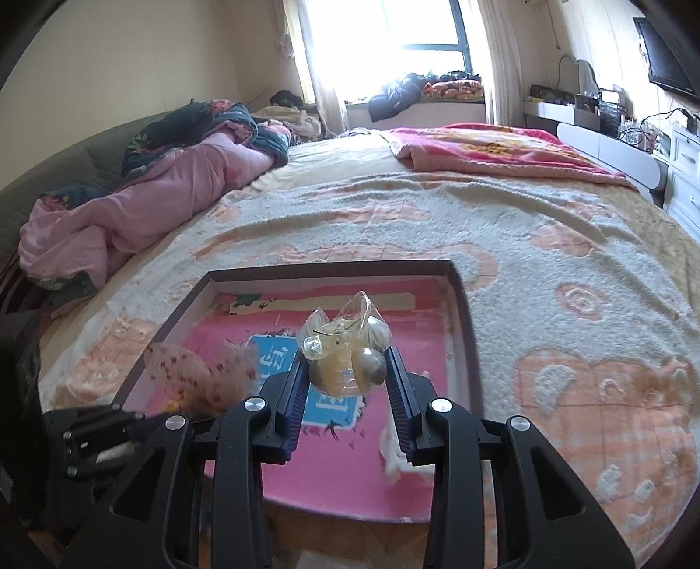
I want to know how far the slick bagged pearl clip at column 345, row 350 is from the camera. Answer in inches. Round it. 4 in
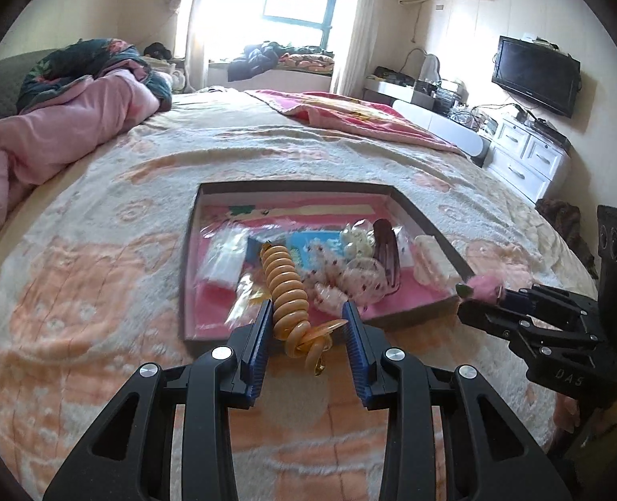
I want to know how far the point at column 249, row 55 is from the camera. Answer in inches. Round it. 78 in
